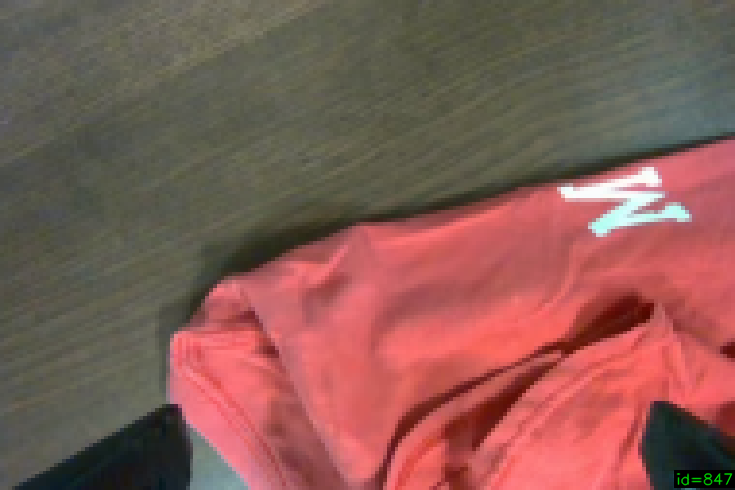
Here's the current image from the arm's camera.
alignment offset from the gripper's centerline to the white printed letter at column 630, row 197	Right: 9.0 centimetres / up: 0.9 centimetres
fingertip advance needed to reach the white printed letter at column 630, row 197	12.1 centimetres
